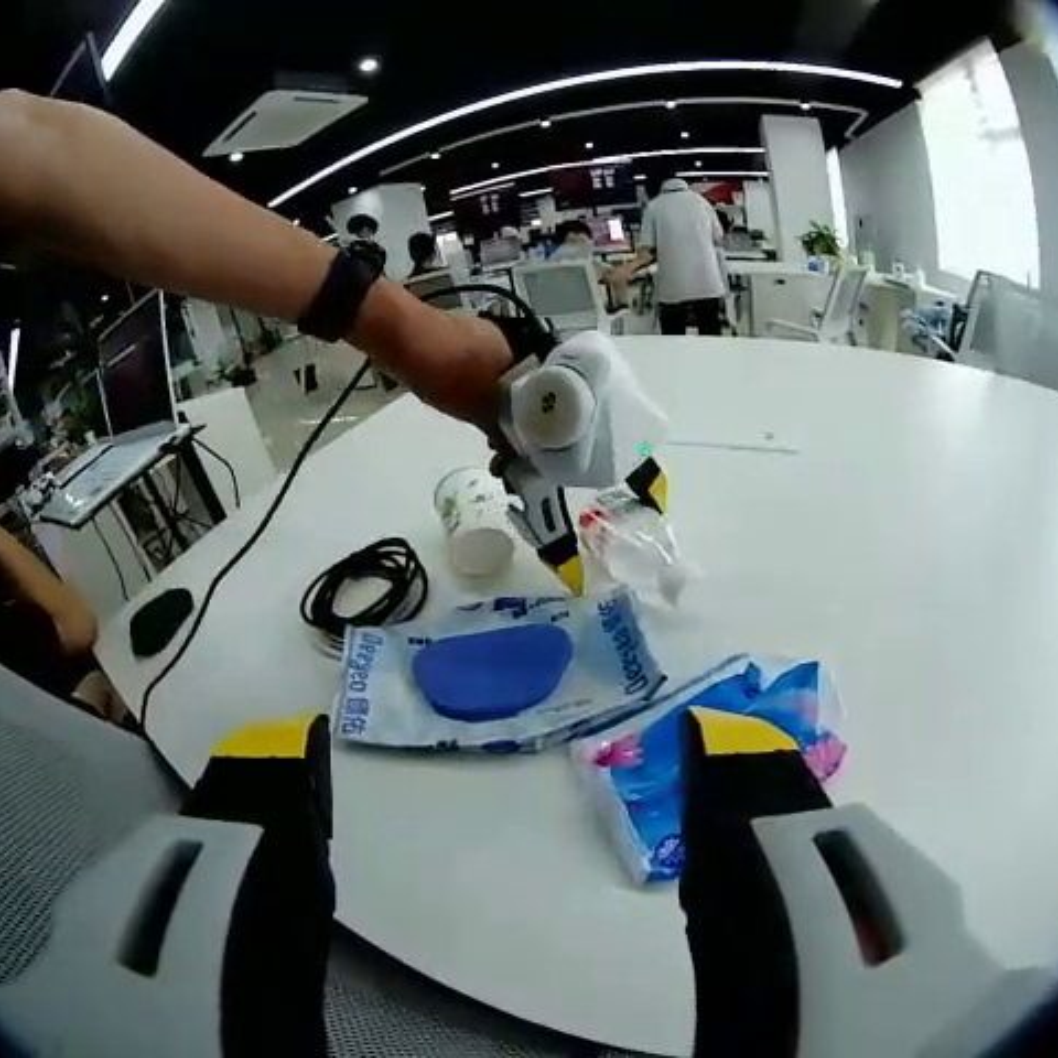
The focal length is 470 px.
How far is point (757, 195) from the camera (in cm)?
372.8
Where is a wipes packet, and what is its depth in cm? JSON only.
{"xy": [611, 677], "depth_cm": 26.8}
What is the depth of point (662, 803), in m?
0.185
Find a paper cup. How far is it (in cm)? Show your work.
Position in the image: (470, 497)
Edges: (465, 468), (483, 576)
Size in the image = √((483 − 465)² + (576 − 468)²) = 109 px
Actual size ≈ 9.8 cm
Depth = focal length × actual size ÷ size in the image = 470 × 9.8 ÷ 109 = 42.3 cm
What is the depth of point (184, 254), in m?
0.166
